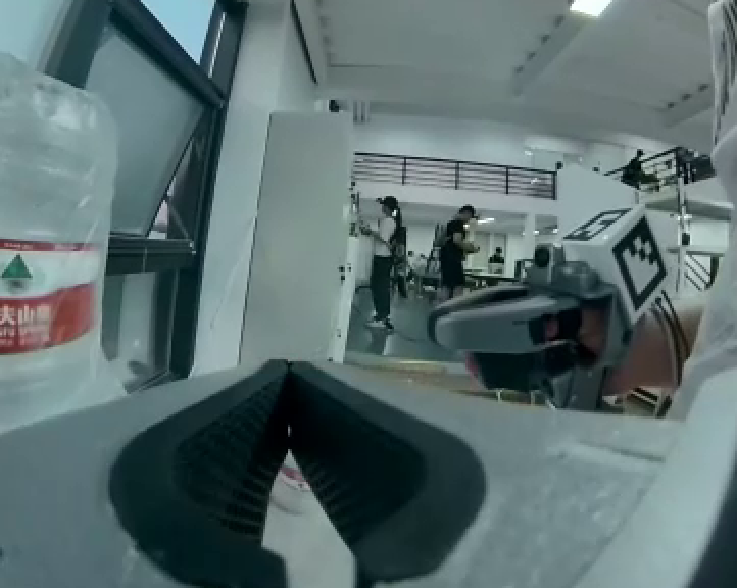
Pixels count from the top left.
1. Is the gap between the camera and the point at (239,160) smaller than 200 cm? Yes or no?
yes
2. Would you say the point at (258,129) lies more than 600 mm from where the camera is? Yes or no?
yes
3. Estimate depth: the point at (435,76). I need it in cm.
254.5 cm
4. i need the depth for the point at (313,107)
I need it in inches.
98.1 in
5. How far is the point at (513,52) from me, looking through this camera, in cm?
204.0 cm
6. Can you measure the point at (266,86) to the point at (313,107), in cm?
135.9 cm
